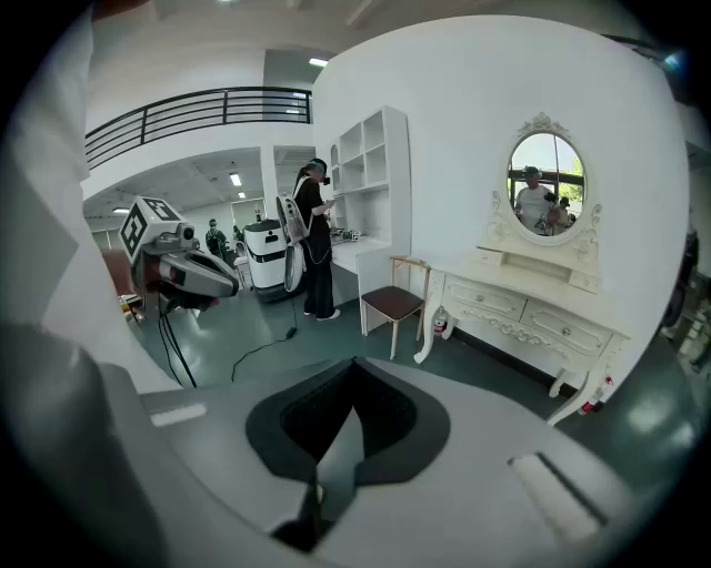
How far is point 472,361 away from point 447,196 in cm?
127.7

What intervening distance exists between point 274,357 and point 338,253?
106.4 centimetres

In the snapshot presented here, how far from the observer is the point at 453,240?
1.162 metres

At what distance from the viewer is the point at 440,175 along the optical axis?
42.44 inches

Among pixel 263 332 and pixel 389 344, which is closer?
pixel 389 344

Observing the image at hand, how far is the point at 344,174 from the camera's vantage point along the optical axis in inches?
65.83

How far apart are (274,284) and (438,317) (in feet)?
6.579

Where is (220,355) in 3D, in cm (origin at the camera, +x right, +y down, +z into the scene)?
(-127.4, 70.7, 125.5)

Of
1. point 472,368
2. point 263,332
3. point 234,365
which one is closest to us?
point 472,368

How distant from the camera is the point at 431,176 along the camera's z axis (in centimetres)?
114.5

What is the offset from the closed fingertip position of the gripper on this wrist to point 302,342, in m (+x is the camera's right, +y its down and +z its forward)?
(-0.477, 0.511, 1.342)

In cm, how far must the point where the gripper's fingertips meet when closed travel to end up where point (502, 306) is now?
85.0

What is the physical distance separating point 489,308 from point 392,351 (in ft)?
2.471

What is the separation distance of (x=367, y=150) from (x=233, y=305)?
8.442 ft

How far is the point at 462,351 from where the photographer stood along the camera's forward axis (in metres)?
1.189

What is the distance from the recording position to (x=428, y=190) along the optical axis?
47.82 inches

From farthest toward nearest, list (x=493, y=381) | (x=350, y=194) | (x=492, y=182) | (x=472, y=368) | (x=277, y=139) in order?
(x=277, y=139) → (x=350, y=194) → (x=472, y=368) → (x=493, y=381) → (x=492, y=182)

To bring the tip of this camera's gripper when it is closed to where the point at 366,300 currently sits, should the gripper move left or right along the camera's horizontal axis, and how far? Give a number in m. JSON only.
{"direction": "right", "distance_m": 0.088}

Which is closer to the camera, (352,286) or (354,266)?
(354,266)

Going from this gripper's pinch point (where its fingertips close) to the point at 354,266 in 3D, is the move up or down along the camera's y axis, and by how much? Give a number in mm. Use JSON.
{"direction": "up", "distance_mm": 163}

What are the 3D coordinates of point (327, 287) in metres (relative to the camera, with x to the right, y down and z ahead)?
(-0.283, 0.070, 1.648)

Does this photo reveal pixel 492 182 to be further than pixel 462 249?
No

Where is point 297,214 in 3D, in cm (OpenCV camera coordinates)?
(-49.2, -55.9, 131.9)

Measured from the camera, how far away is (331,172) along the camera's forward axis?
1.842m

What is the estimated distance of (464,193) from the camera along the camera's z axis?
38.19 inches

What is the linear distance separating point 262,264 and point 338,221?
1.130 metres

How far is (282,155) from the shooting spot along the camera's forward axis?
2914mm
